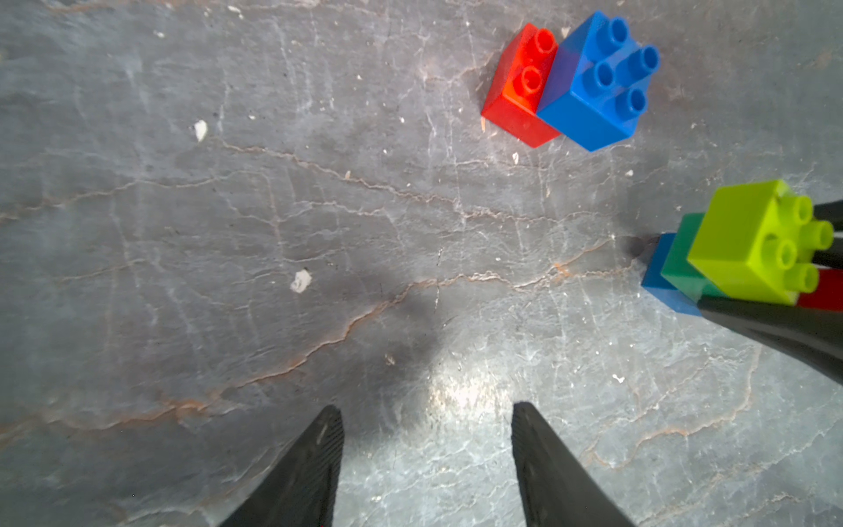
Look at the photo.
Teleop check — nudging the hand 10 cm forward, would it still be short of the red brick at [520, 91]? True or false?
false

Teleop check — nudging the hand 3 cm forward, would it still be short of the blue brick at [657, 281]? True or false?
true

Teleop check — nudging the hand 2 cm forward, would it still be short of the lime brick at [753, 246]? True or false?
true

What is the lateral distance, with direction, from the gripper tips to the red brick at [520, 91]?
right 3.8 cm

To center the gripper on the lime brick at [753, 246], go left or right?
right

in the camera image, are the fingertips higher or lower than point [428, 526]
higher

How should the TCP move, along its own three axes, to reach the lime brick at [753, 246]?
right 12.0 cm / up 4.2 cm / forward 3.5 cm

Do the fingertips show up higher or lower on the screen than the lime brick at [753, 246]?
lower

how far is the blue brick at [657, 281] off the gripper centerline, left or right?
right 12.4 cm

